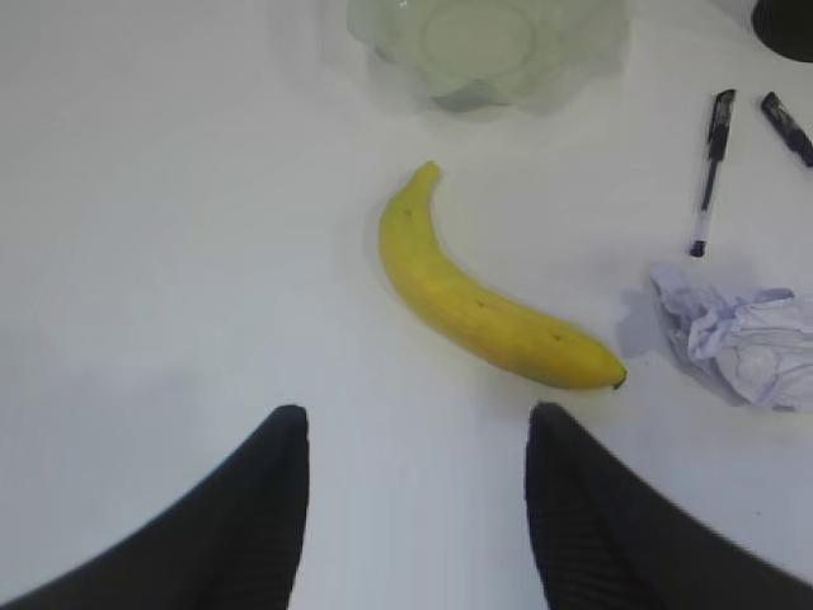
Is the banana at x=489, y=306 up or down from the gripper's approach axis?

down

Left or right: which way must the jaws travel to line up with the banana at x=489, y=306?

right

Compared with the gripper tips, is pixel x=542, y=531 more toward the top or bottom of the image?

bottom

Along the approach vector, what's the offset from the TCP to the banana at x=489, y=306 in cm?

24.5

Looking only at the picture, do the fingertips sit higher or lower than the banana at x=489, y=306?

lower

